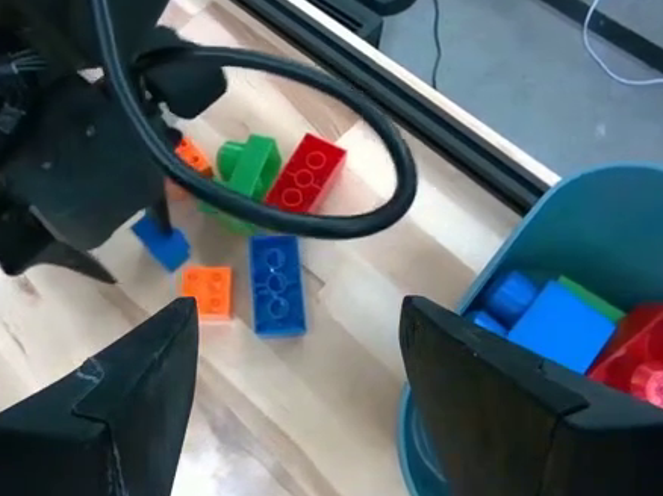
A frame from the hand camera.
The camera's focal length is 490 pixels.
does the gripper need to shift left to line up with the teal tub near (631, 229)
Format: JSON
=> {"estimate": false}
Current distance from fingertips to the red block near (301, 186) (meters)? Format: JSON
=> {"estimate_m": 0.229}
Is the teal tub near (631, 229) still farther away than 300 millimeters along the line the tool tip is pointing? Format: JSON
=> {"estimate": false}
